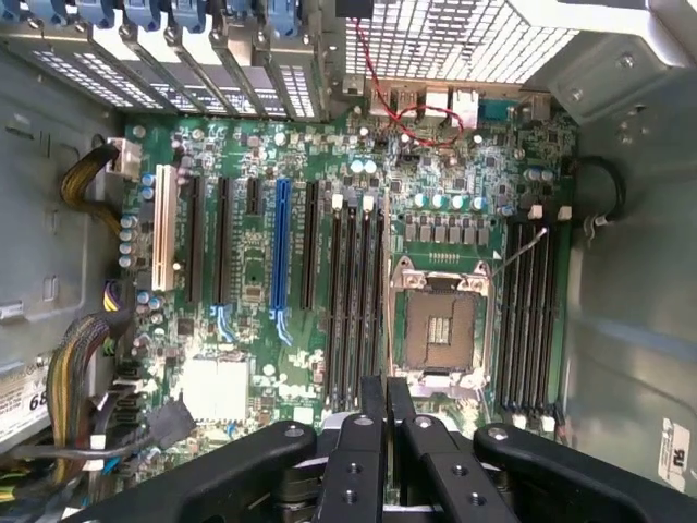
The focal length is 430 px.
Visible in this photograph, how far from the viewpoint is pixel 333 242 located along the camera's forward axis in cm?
30.3

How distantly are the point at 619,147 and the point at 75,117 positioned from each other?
33.2cm

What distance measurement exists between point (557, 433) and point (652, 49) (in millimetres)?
249

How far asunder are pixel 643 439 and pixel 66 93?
0.381 metres

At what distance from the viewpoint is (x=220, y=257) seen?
29.8 cm

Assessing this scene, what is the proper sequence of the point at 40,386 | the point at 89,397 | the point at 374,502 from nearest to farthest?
1. the point at 374,502
2. the point at 40,386
3. the point at 89,397

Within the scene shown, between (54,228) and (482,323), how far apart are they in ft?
0.925

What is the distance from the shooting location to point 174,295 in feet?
1.000

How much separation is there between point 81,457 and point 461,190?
28.2 centimetres

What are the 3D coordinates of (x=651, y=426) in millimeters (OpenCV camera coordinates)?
(162, 85, 225)

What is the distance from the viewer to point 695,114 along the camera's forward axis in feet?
0.659

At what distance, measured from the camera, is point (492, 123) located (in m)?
0.304

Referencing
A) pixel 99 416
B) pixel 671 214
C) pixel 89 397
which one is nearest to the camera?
pixel 671 214

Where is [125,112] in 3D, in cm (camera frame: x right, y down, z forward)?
(-15.5, -10.7, 29.6)

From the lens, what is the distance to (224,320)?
0.297m

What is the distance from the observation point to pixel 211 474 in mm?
83

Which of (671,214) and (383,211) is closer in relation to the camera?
(671,214)

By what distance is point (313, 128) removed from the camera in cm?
30.2

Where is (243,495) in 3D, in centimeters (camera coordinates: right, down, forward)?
(-2.1, 4.7, 8.8)

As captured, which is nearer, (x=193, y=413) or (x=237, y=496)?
(x=237, y=496)

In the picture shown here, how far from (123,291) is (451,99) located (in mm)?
250

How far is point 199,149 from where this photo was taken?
300 mm

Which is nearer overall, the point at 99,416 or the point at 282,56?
the point at 282,56
